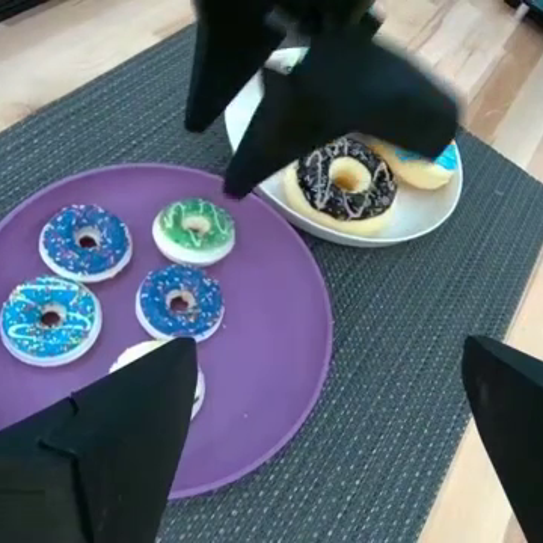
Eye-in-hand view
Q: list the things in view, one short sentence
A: There are several toy-like donuts, a purple plate, a white bowl, a dark mat, a wood-look surface and black gripper parts.
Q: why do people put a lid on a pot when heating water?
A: To trap heat so it boils faster
Q: How far must I translate sideways so my jaws align with the brown donut near (343, 180)? Give it in inches.
A: right by 1.0
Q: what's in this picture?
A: A robot gripper's black fingers are over a dark woven mat that holds a purple plate of small iced donuts and a white bowl with larger donuts.
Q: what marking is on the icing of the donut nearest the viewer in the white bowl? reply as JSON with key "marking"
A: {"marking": "thin light drizzle lines"}
